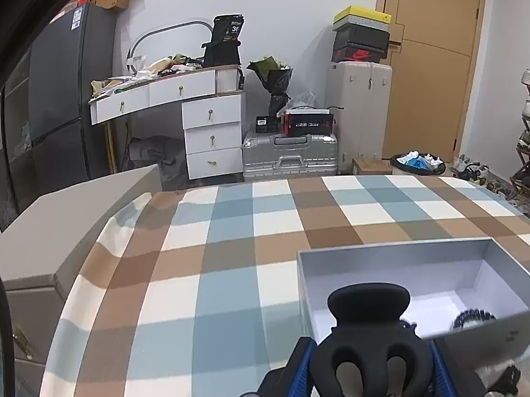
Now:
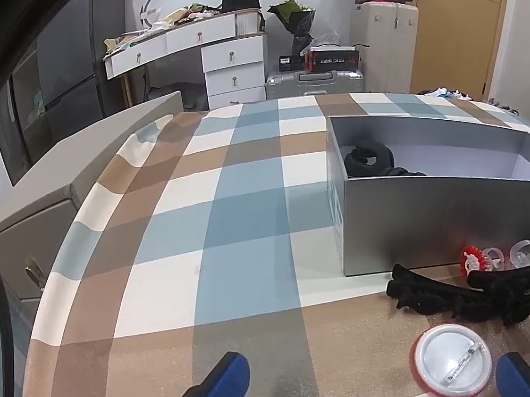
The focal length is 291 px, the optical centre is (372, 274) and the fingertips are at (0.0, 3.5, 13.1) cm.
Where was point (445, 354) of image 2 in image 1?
out of view
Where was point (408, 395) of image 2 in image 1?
out of view
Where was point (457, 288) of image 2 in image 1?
out of view
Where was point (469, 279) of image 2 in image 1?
out of view
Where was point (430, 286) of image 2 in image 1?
out of view
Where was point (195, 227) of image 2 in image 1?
[180, 346]
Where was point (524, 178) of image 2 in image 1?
[485, 293]
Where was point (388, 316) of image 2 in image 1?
out of view
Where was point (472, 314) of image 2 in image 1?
out of view
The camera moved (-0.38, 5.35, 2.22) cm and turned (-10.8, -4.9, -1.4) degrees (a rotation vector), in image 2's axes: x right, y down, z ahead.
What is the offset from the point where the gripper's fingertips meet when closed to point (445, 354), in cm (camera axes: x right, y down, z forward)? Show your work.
In image 1: out of view, so can't triangulate
Depth by eye ~ 13.8 cm
Right of the camera ~ 3.6 cm
Down from the camera ~ 4.0 cm
Offset = (right, down, depth) - fingertips = (3.6, 4.0, 13.8) - (0.0, 3.5, 13.1) = (3.6, 0.5, 0.7) cm
Is that point where the fingertips would close? maybe
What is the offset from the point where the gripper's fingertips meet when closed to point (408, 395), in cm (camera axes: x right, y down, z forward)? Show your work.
In image 1: out of view, so can't triangulate
Depth by eye ~ 12.5 cm
Right of the camera ~ 1.7 cm
Down from the camera ~ 5.6 cm
Offset = (right, down, depth) - fingertips = (1.7, 5.6, 12.5) - (0.0, 3.5, 13.1) = (1.7, 2.1, -0.6) cm
Is that point where the fingertips would close? no
